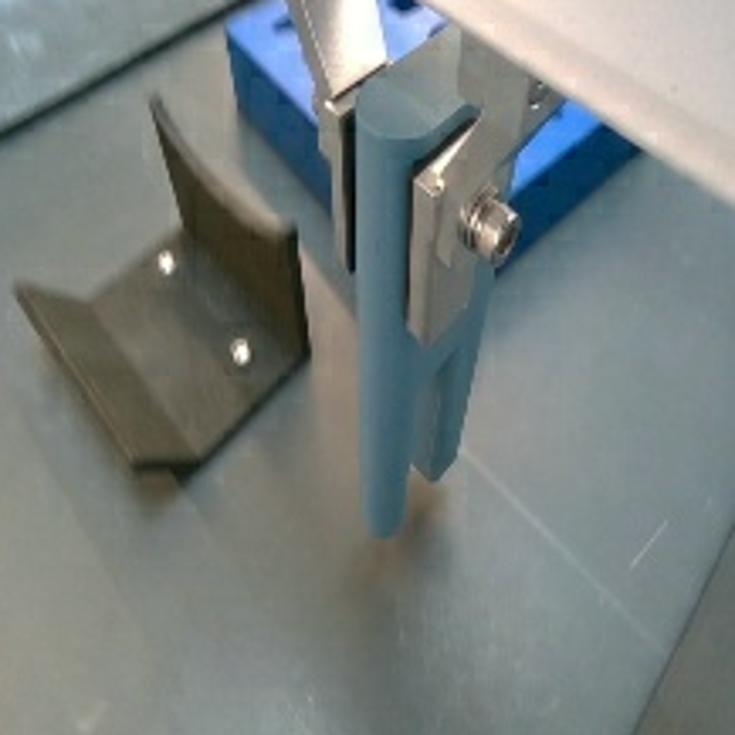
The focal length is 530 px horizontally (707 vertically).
Depth-wise, which is further back, pixel (374, 187) or pixel (201, 235)?
(A) pixel (201, 235)
(B) pixel (374, 187)
A
How long would a straight line from pixel (394, 479) to pixel (143, 391) be?
(A) 7.6 cm
(B) 15.4 cm
B
Distance of pixel (679, 672) from the lens?
(A) 21.3 cm
(B) 41.3 cm
A
Is it pixel (462, 543) or pixel (394, 479) that's closer to the camera?
(A) pixel (462, 543)
(B) pixel (394, 479)
B
Calculate the distance from pixel (374, 187) to pixel (462, 543).
(A) 6.3 cm
(B) 26.4 cm
(C) 16.4 cm
(D) 10.2 cm
C
pixel (143, 391) vs pixel (140, 716), which is further away
(A) pixel (143, 391)
(B) pixel (140, 716)
A
